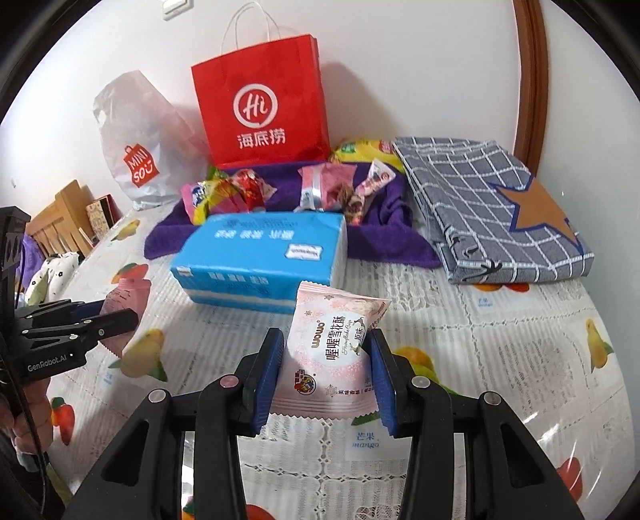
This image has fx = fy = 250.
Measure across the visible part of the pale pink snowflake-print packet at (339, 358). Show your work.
Real span ≈ 3.8 cm
Opposite edges: (286, 346), (370, 365)
Span in pixels = sqrt((370 - 286)^2 + (365 - 346)^2) = 86 px
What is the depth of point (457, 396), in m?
0.07
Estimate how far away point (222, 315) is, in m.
0.22
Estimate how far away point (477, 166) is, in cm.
35.1
